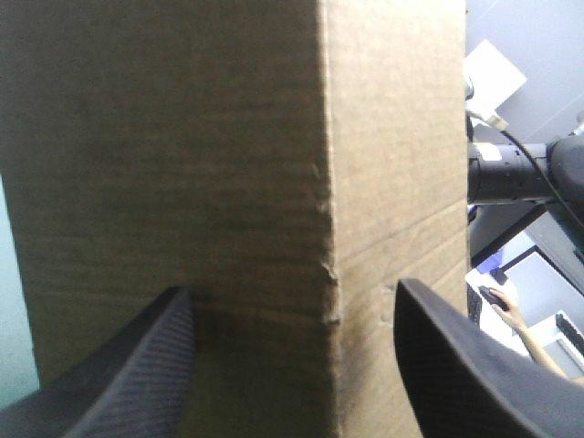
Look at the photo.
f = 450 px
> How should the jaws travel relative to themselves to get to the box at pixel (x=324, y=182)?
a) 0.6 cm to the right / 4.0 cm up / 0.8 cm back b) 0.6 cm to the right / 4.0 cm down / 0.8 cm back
a)
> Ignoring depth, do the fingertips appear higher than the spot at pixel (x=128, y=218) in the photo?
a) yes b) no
b)
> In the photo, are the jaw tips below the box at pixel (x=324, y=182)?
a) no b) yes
b)
